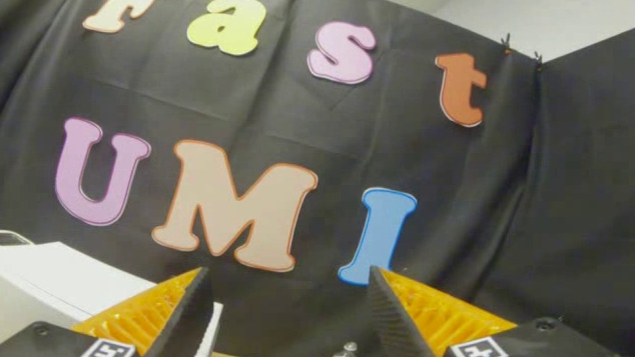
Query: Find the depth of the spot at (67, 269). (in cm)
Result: About 48.8 cm
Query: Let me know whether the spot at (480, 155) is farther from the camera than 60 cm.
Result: Yes
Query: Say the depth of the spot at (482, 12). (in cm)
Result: About 143.9 cm
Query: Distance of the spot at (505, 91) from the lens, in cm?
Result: About 91.5 cm
